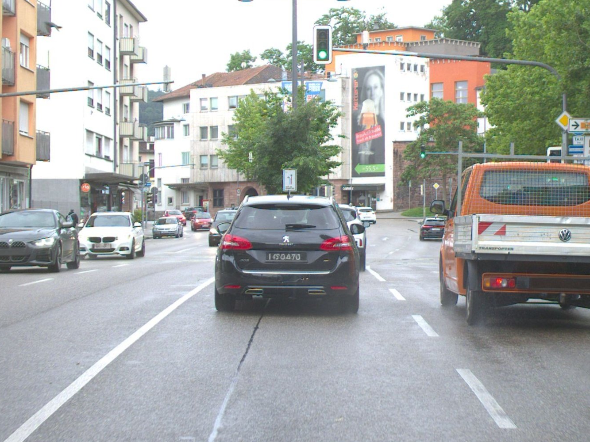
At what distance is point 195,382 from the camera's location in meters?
11.4

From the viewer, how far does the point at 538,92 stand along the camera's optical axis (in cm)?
6591

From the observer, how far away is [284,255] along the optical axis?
1748cm

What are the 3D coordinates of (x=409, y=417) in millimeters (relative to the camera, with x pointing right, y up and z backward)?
(749, -1277, -9913)

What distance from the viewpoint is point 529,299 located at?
55.4 ft

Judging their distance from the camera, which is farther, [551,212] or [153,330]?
[551,212]

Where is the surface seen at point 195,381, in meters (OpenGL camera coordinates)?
(-0.75, -1.20, -11.42)

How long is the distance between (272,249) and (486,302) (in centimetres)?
247

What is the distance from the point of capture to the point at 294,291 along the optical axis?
17.5m

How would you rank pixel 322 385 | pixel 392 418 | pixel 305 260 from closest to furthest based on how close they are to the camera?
pixel 392 418, pixel 322 385, pixel 305 260

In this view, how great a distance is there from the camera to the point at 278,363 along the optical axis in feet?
40.8

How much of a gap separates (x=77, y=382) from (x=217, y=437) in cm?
253

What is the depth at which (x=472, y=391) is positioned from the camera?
11164 millimetres

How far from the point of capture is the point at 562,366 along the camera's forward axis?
12670 millimetres

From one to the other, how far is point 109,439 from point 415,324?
7.82 m

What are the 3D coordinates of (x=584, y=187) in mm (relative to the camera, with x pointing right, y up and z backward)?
(3432, 399, -17907)

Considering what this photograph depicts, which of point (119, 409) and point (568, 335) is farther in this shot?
point (568, 335)

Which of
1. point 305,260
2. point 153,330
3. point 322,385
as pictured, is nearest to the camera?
point 322,385

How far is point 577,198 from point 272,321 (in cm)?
397

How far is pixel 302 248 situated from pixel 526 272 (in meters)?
2.83

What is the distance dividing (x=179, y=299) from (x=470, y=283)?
371 centimetres

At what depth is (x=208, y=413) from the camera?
9795 millimetres

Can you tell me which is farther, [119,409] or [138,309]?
[138,309]
